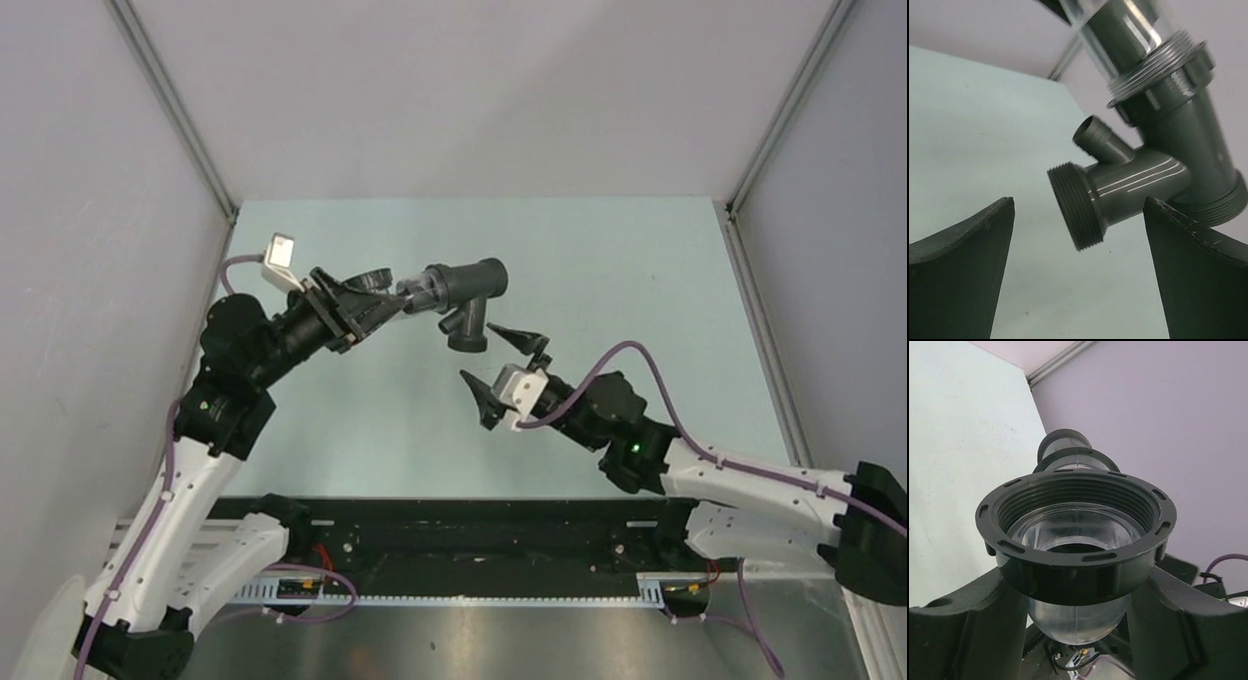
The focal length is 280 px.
| distance, fingertips to the fitting at (1183, 134) | 3.0 inches |
